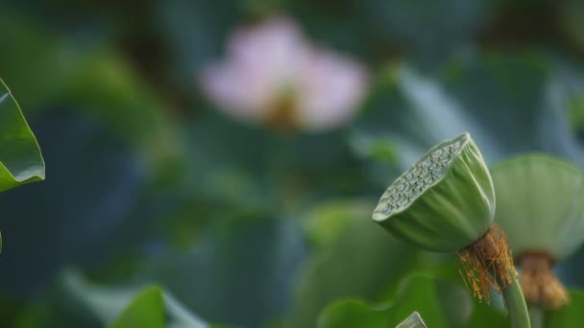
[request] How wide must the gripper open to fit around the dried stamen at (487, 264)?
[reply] 0.043 meters.
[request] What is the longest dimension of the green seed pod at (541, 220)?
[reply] 0.124 meters.
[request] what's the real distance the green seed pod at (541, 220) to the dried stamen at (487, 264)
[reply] 0.124 meters.
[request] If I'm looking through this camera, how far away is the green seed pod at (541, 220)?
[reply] 1.047 meters.
